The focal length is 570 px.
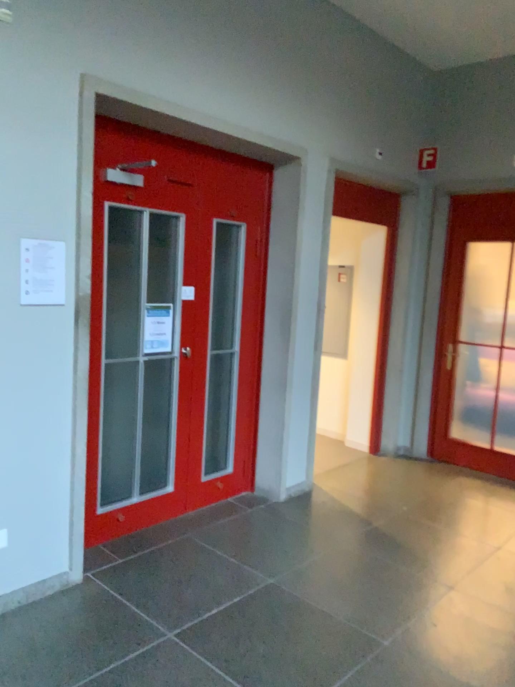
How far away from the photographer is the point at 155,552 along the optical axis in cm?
326

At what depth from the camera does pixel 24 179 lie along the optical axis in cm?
247

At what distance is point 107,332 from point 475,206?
3.42 m

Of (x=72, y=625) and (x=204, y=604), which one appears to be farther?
(x=204, y=604)

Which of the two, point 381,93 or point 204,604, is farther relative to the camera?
point 381,93

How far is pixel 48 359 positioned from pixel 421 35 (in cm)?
352

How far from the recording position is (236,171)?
3754 millimetres

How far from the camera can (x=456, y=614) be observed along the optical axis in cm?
282

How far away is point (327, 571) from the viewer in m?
3.16

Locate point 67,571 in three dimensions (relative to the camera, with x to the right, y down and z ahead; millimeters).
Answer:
(-943, 1173, 2830)

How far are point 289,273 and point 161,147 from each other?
1255 millimetres

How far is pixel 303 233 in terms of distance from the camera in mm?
3932

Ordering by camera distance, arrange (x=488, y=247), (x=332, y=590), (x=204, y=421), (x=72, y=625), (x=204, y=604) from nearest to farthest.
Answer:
(x=72, y=625) < (x=204, y=604) < (x=332, y=590) < (x=204, y=421) < (x=488, y=247)

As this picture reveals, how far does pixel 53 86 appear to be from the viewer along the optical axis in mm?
2523

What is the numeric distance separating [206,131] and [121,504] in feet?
7.27

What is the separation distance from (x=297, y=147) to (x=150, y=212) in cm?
117

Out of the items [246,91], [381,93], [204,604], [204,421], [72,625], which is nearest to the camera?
[72,625]

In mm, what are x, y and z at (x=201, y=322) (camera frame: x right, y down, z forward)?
(-353, -89, 3633)

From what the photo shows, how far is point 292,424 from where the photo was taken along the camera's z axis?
163 inches

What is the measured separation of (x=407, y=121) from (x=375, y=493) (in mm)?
3077

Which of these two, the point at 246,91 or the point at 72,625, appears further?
the point at 246,91

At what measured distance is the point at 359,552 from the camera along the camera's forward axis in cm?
340

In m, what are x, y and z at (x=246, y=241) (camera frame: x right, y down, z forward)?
(-0.07, -0.65, 3.91)
